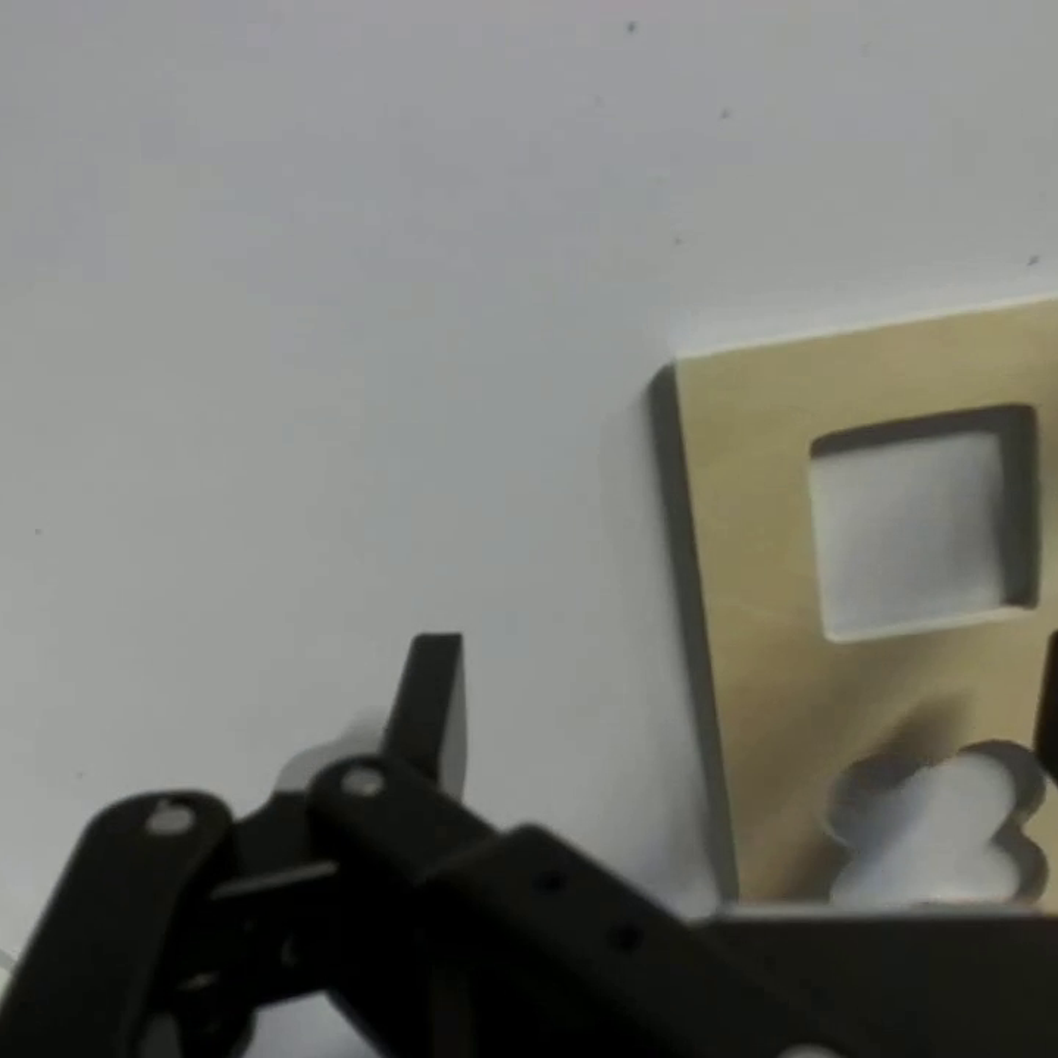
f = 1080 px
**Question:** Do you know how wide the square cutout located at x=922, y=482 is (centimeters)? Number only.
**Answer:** 3.5

